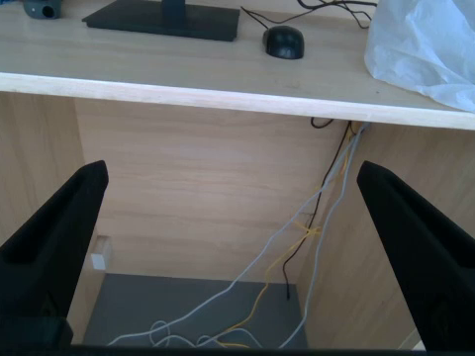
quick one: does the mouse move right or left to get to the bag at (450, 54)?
Right.
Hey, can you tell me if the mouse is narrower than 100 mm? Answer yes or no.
Yes.
